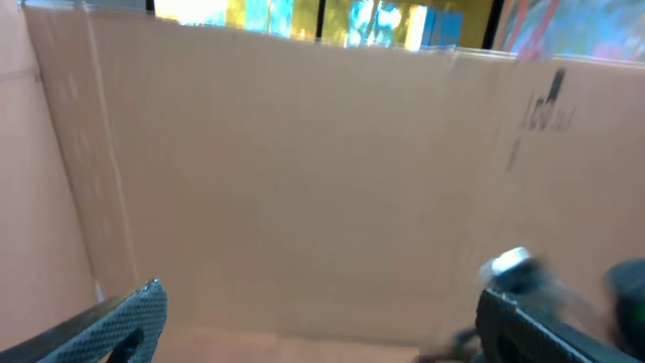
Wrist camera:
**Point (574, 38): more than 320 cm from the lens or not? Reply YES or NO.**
NO

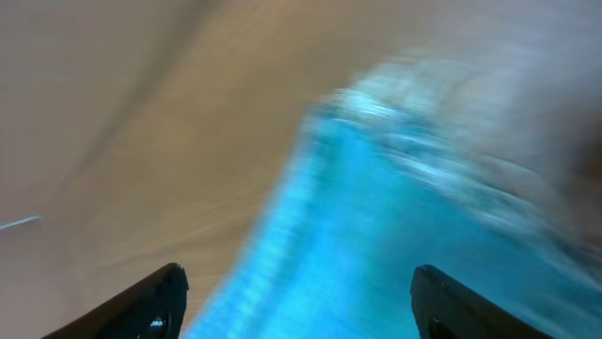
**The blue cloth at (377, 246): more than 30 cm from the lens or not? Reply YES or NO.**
NO

